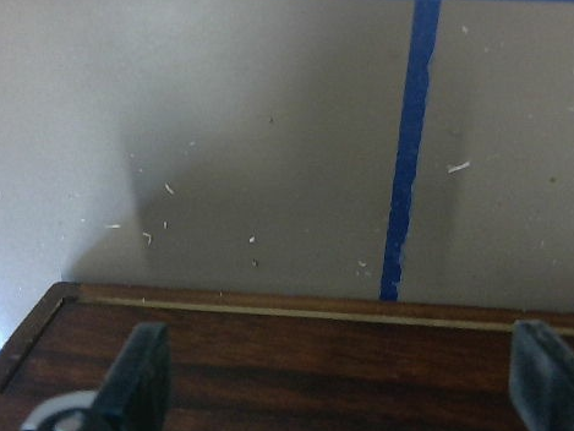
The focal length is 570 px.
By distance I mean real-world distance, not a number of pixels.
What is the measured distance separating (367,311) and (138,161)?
13.6 cm

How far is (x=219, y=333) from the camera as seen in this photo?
0.28 metres

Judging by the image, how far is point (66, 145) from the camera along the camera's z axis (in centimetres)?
27.5

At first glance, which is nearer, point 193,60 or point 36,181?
point 193,60

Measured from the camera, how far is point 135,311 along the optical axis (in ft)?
0.98

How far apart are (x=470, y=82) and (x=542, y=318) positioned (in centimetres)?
13.0

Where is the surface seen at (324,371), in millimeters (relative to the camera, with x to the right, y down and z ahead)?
(17, 71, 263)

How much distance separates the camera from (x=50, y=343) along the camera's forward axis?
0.28m

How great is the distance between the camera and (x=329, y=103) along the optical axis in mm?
244

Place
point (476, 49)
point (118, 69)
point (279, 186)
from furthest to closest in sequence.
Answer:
point (279, 186), point (118, 69), point (476, 49)

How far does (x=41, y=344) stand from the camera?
284mm

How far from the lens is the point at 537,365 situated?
4.95 inches

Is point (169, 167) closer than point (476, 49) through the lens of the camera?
No

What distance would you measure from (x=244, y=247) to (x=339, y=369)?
76mm

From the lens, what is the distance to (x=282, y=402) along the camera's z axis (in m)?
0.25

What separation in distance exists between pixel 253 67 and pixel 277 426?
15.0 centimetres

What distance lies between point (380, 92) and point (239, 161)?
0.07m

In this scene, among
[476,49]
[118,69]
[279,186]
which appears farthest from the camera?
[279,186]

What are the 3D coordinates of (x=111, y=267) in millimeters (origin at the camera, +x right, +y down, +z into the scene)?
(-95, 28, 314)

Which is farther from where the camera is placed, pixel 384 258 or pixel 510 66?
pixel 384 258

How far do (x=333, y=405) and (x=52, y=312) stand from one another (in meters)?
0.15

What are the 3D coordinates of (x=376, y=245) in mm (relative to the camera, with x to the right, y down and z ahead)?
(44, 15, 281)

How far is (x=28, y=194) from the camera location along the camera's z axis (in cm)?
29.4
